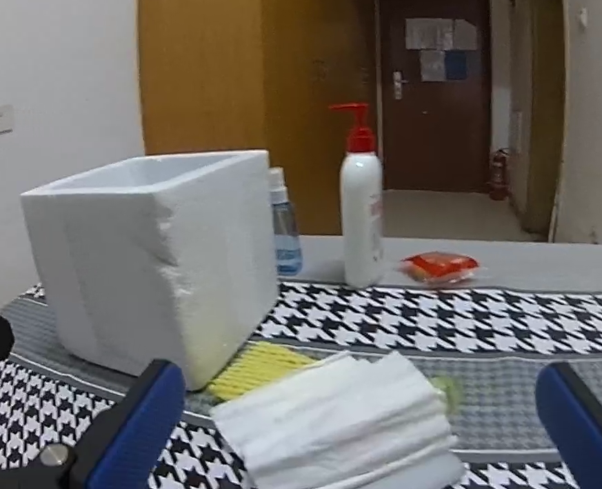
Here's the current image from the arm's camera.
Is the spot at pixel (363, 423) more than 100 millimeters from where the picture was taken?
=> Yes
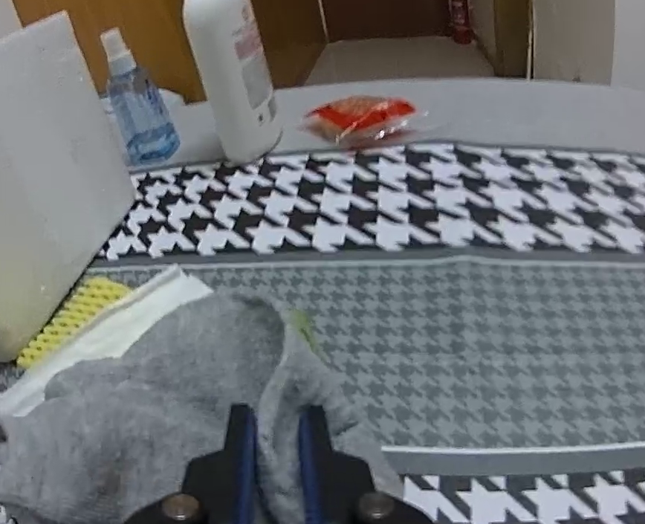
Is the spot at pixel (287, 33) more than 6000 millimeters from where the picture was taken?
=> No
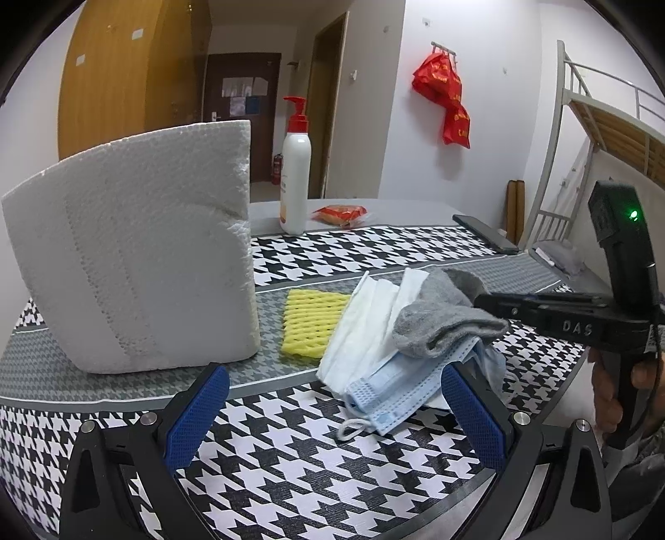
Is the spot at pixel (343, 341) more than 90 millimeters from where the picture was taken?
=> Yes
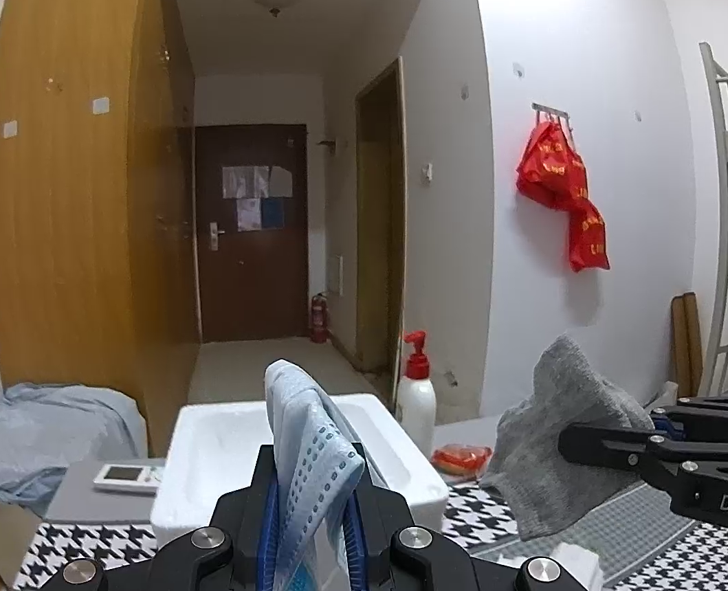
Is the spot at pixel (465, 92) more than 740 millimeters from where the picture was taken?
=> Yes
